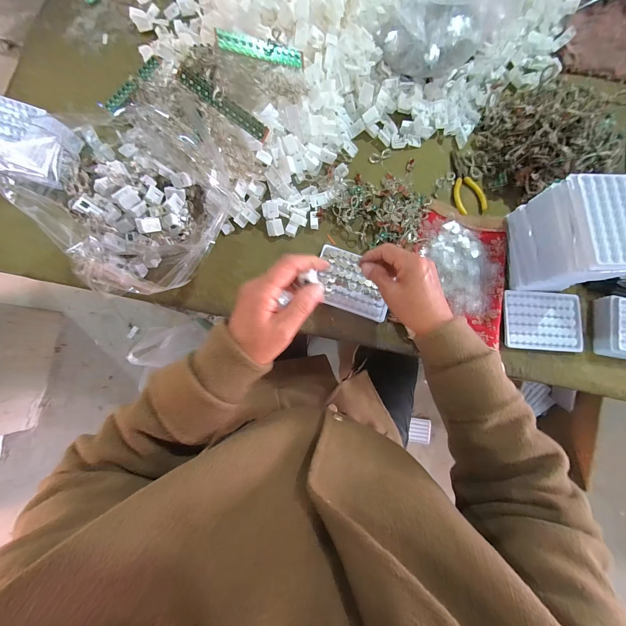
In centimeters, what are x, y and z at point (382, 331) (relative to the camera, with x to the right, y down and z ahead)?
(11.3, 2.9, 42.7)

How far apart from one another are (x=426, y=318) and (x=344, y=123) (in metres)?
0.378

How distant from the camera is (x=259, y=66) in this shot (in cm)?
38.8

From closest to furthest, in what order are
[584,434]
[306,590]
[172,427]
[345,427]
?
[306,590]
[172,427]
[345,427]
[584,434]

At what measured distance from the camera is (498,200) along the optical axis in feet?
1.561

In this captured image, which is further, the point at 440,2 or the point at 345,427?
the point at 440,2

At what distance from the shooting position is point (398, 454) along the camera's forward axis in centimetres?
28.9

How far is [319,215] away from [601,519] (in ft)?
5.657

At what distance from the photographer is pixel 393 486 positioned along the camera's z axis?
0.243m

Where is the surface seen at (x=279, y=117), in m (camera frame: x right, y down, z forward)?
(-0.053, -0.305, 0.411)

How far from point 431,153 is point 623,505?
160.0 cm

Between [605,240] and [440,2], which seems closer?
[605,240]

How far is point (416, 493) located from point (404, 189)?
0.433 m

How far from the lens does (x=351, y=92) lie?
1.499 feet

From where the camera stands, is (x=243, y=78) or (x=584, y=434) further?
(x=584, y=434)

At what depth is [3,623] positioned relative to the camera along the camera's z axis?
0.126 meters

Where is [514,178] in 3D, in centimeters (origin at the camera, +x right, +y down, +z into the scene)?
(35.1, -23.4, 45.9)

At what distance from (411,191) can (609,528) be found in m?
1.670

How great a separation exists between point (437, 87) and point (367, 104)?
136 millimetres

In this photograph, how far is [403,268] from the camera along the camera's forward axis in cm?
30.3

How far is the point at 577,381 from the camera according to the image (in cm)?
43.0

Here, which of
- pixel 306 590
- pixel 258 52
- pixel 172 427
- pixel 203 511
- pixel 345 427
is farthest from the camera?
pixel 258 52

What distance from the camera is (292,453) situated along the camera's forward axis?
26.2cm
